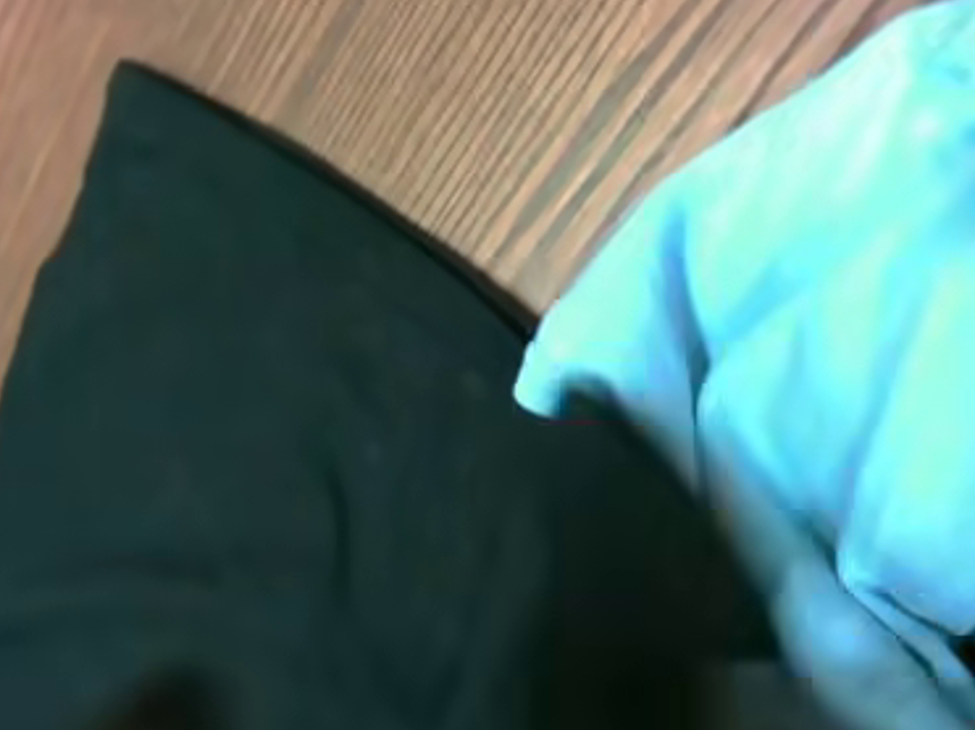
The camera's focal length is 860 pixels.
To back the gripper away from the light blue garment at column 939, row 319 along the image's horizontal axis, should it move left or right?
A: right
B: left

B

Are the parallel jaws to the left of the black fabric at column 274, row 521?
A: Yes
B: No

B

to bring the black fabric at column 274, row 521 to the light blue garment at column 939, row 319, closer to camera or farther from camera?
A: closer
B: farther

A

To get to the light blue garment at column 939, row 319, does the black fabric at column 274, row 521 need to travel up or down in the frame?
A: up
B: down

A

